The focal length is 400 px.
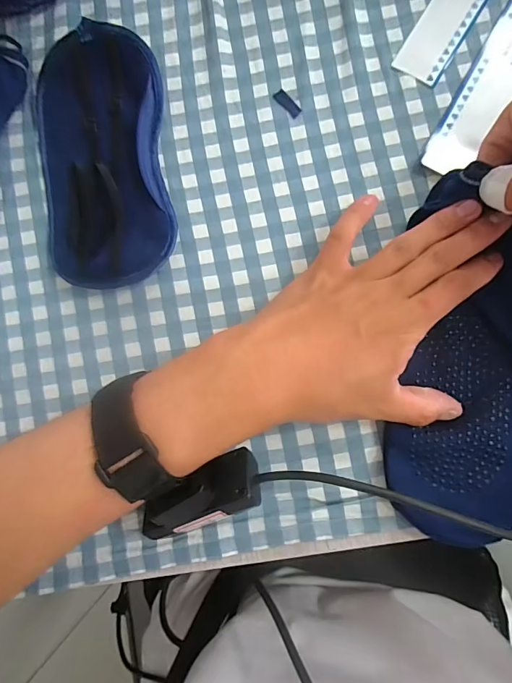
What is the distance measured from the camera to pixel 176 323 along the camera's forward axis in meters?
0.277

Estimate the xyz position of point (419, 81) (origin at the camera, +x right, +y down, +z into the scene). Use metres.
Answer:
(0.113, -0.180, 0.279)

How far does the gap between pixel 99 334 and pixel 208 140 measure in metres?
0.157

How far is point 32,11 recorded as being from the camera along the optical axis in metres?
0.302

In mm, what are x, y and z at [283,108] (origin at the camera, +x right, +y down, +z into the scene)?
(19, -164, 283)

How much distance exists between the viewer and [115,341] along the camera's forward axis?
0.279 metres

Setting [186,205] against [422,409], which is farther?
[186,205]

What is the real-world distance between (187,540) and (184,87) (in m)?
0.313

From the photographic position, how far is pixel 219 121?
287 millimetres

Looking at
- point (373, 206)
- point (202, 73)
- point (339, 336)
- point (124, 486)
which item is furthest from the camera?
point (202, 73)

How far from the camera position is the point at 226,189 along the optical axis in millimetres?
282

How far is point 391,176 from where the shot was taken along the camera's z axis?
0.901 feet

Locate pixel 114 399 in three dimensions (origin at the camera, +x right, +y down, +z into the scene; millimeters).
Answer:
(-71, 29, 204)

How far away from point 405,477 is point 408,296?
0.363 ft

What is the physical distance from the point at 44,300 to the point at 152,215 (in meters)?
0.099

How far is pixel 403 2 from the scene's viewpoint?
286mm

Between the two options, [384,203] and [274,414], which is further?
[384,203]

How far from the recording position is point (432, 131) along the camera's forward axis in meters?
0.276

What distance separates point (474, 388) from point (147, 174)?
10.08 inches

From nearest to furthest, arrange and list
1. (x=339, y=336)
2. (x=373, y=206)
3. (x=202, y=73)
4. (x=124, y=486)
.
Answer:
(x=124, y=486), (x=339, y=336), (x=373, y=206), (x=202, y=73)

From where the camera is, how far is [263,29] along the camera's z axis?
0.291 m

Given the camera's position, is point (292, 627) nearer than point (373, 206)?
No

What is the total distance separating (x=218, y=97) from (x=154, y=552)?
31.4 cm
